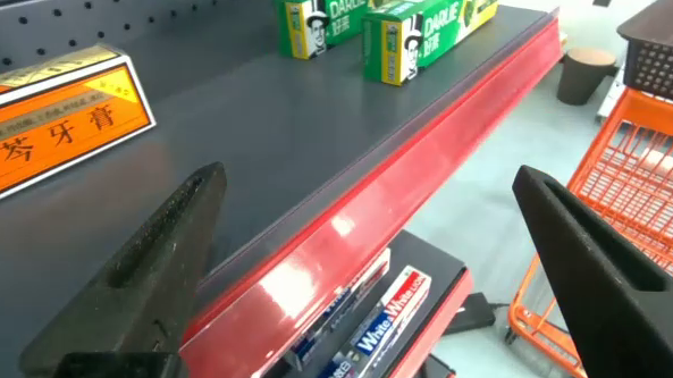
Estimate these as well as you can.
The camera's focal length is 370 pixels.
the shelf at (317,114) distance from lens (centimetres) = 25.6
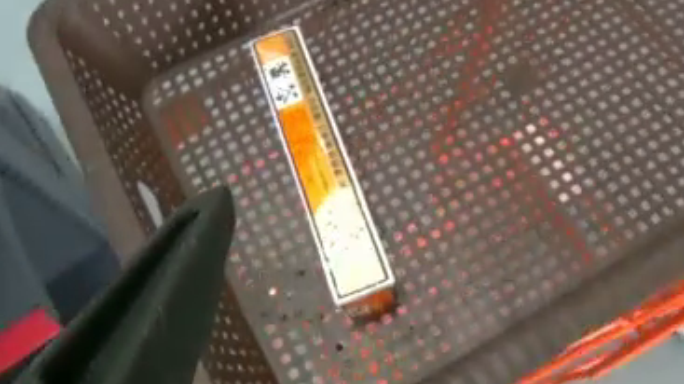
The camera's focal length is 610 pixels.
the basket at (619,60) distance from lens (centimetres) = 43.0
